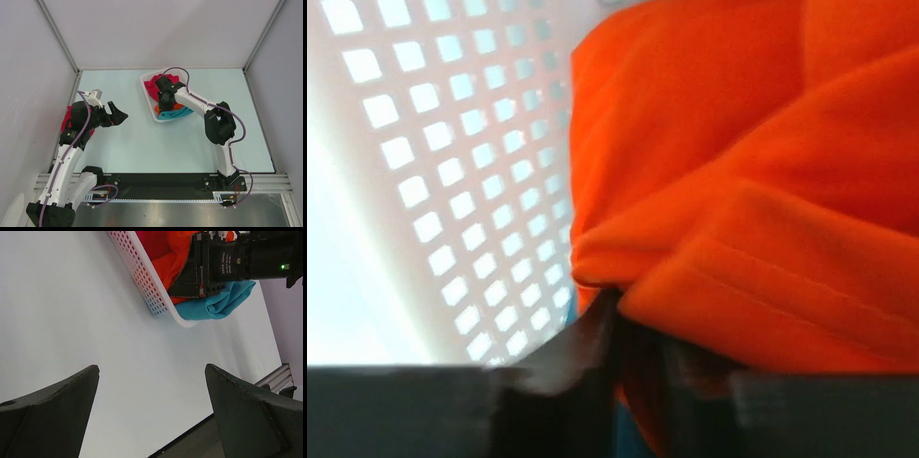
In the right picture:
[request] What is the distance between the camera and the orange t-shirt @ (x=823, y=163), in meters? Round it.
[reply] 0.09
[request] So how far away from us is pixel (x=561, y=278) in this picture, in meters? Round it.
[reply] 0.17
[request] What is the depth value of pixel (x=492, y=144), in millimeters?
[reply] 141
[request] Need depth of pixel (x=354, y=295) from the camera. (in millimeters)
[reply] 284
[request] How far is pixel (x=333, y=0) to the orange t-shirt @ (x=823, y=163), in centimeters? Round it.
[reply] 11
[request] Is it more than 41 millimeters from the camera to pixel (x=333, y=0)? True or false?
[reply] True
